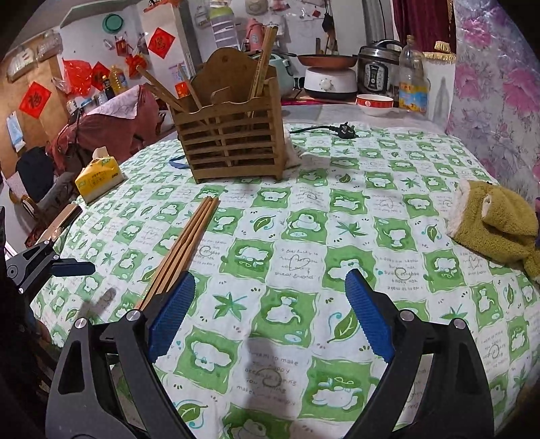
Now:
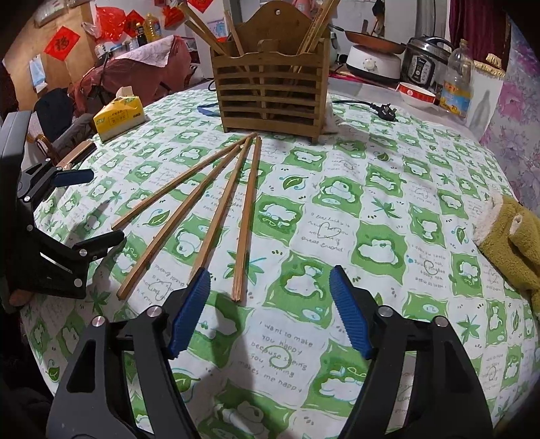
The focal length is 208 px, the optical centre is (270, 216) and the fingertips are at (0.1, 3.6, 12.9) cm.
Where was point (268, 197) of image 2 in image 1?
[242, 241]
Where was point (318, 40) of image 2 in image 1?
[263, 83]
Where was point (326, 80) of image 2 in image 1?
[279, 118]
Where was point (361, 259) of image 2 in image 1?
[332, 281]
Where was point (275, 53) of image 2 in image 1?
[228, 103]
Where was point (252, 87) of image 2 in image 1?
[213, 138]
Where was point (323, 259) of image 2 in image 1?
[297, 288]
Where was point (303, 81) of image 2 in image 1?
[257, 124]
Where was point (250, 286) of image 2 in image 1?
[237, 322]
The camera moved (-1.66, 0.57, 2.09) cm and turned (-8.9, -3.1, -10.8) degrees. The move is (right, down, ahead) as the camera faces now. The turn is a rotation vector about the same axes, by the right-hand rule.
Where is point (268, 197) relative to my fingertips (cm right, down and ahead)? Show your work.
In image 1: (242, 241)
Lens distortion: small
Without the rotation = (242, 241) rotated by (8.9, 3.1, 10.8) degrees = (252, 204)
Shift in x = 252 - 268 = -16 px
Pixels from centre = 252 - 270 = -18 px
Depth = (focal length · move right - pixels from centre · move ahead) / shift = (208 · (-1.66) - (-18) · 2.09) / (-16) = (-345.28 - (-37.62)) / (-16) = -307.66 / (-16) = 19.2 cm
Right of the camera = (x - centre x) · depth / focal length = (268 - 270) · 19.2 / 208 = -0.2 cm
Down from the camera = (y - centre y) · depth / focal length = (197 - 216) · 19.2 / 208 = -1.8 cm
From the fingertips = (right, down, depth) - fingertips = (-0.2, -1.8, 19.2) - (0.1, 3.6, 12.9) = (-0.3, -5.4, 6.3) cm
Would closing now pinch that exact spot? no
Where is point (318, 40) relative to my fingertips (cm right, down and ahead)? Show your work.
In image 1: (263, 83)
Lens distortion: too large to triangulate
Depth by eye ≈ 15.4 cm
Right of the camera ≈ 4.9 cm
Down from the camera ≈ -18.2 cm
From the fingertips = (right, down, depth) - fingertips = (4.9, -18.2, 15.4) - (0.1, 3.6, 12.9) = (4.8, -21.8, 2.5) cm
Would closing now pinch that exact spot? no
